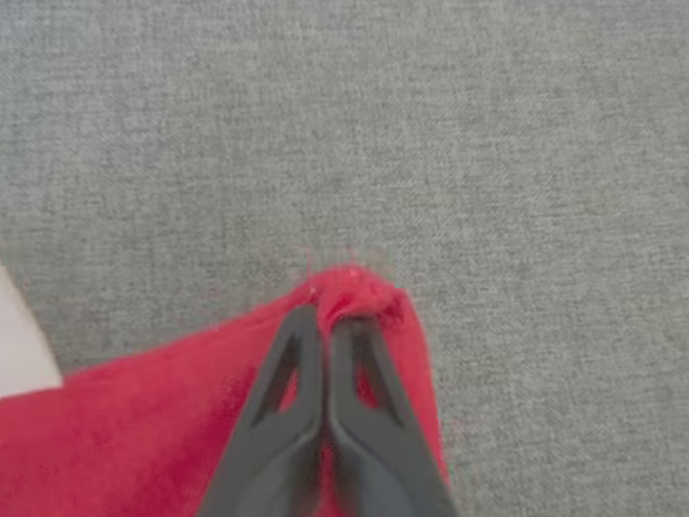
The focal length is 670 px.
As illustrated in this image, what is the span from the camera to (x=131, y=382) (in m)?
0.124

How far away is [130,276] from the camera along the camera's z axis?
133mm

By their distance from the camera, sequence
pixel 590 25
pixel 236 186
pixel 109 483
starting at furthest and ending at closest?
pixel 590 25 > pixel 236 186 > pixel 109 483

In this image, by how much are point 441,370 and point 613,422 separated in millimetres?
38

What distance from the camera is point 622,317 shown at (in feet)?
0.467

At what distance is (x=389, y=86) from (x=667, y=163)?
67mm

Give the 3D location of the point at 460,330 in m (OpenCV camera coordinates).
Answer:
(0.024, 0.015, 0.137)

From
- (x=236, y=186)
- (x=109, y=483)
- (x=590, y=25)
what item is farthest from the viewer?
(x=590, y=25)

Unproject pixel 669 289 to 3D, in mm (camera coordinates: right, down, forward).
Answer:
(72, 7, 146)

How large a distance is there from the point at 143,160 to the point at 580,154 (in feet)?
0.318

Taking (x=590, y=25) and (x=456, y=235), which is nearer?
(x=456, y=235)

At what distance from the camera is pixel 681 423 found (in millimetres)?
136

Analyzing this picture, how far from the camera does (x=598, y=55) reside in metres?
0.164

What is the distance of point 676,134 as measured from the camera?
159 millimetres

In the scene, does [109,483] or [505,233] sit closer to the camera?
[109,483]

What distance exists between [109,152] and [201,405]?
0.058 metres

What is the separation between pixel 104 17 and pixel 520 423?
4.99 inches

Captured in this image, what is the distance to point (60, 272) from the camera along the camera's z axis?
132 mm

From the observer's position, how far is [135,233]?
0.136 meters

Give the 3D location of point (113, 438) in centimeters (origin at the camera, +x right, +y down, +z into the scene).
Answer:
(-4.2, 3.3, 12.0)

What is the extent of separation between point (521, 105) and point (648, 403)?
0.072 meters

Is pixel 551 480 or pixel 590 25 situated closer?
pixel 551 480

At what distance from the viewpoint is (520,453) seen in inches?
5.13
